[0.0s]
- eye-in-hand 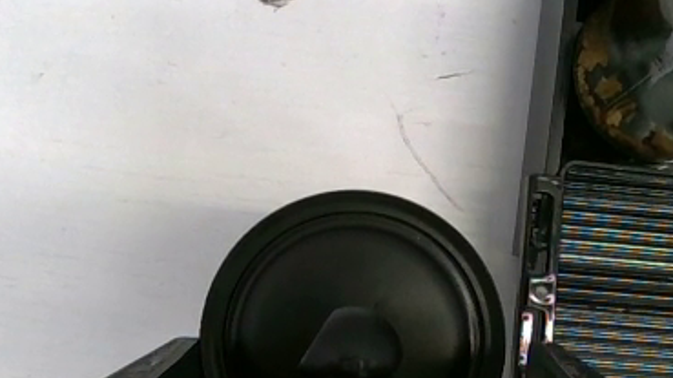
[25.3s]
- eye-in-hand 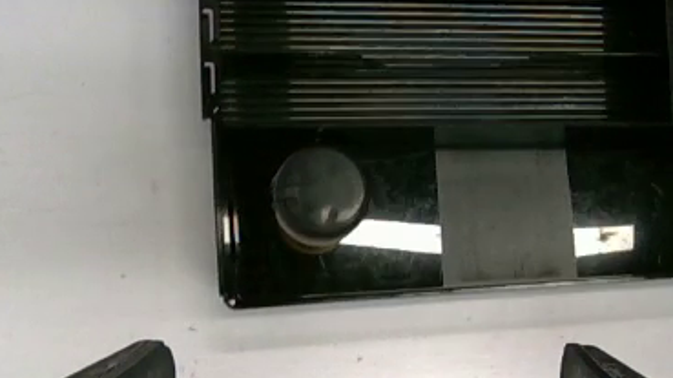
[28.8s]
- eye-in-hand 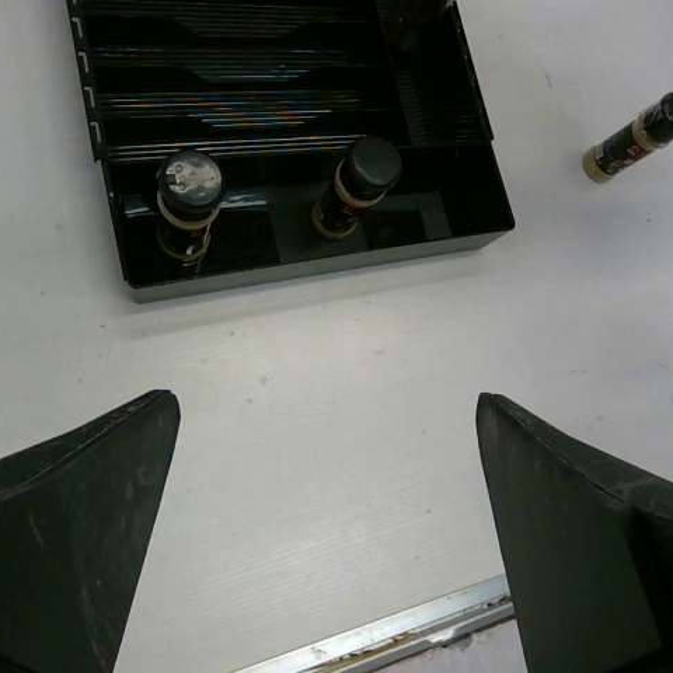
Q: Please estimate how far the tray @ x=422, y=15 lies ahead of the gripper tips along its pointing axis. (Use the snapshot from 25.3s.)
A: 28.9 centimetres
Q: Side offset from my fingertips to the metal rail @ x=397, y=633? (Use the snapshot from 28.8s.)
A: 4.8 centimetres right
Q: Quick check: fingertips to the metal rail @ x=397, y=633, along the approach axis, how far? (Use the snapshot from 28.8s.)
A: 1.5 centimetres
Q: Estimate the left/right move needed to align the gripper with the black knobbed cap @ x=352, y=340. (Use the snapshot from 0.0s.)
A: 0.1 centimetres left
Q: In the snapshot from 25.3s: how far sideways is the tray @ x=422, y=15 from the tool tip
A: 2.2 centimetres right
